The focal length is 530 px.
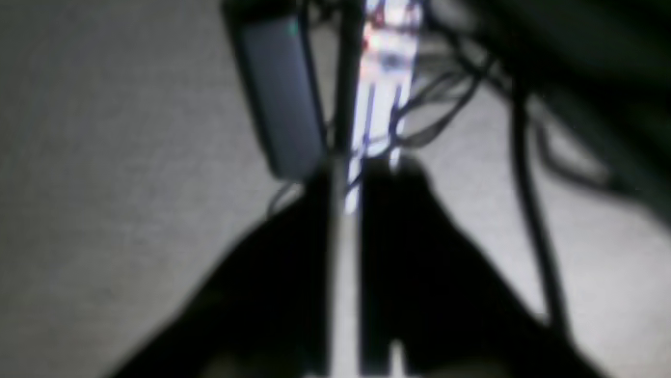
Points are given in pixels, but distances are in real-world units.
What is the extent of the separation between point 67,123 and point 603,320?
3.156 feet

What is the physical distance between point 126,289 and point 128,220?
0.477ft

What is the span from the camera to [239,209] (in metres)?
0.751

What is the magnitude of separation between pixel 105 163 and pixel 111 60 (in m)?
0.144

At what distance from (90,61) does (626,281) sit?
91.1 cm

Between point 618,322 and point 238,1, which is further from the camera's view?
point 618,322

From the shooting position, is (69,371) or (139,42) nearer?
(139,42)

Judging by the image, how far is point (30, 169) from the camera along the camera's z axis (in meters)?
0.685

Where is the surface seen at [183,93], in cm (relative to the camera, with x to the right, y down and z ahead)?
(-17.6, -11.0, 63.6)

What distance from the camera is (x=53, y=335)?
2.864 feet

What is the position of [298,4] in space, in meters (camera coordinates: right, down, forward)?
(-0.038, -0.194, 0.578)

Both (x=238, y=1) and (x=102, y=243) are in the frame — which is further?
(x=102, y=243)

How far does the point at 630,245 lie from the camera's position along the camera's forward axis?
86.0 cm

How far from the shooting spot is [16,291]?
0.811 metres

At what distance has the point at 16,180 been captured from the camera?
695 mm

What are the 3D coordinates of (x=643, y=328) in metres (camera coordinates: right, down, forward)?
(0.627, 0.283, 1.007)

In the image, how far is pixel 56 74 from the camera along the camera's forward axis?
0.613 metres

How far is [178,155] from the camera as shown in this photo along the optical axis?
2.257 ft

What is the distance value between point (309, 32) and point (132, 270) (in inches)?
17.92

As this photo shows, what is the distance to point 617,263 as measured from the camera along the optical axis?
2.900 feet

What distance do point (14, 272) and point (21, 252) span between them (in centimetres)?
4.6
